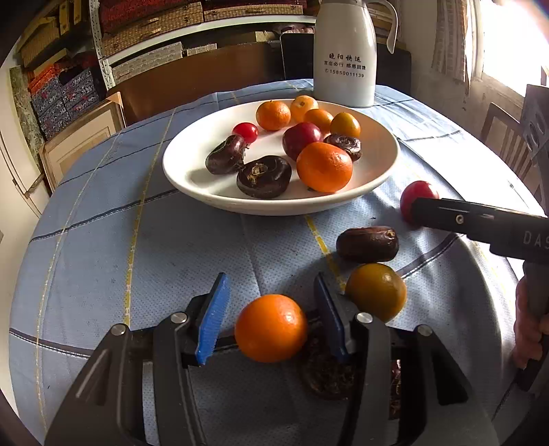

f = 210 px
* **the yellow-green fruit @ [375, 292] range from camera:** 9.3 cm.
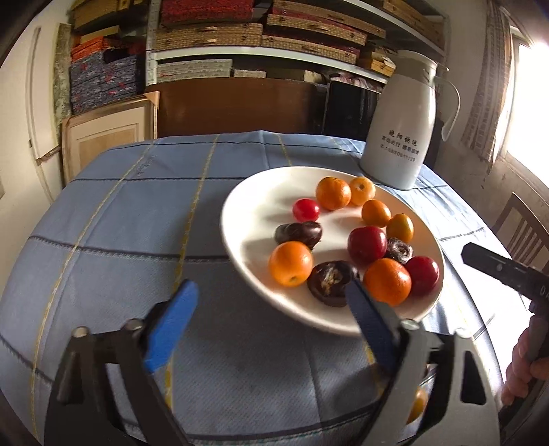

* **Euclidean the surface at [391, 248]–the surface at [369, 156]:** 27.5 cm.
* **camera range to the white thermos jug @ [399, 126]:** 31.3 cm.
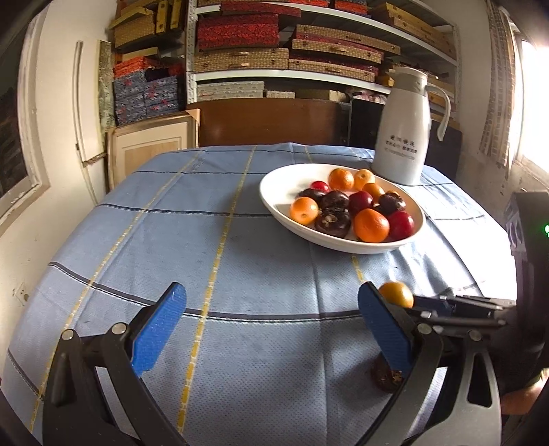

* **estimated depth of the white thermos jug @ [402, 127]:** 37.9 cm.
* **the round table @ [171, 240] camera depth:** 25.4 cm.
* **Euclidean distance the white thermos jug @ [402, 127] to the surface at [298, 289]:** 43.7 cm.
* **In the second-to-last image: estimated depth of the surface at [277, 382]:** 11.9 cm.
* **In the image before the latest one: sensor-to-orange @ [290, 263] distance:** 15.6 cm.
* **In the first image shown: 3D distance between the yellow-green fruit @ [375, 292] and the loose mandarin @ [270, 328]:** 5.4 cm.
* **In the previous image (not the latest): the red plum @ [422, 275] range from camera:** 15.1 cm.
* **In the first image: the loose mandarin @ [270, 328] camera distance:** 8.7 cm.
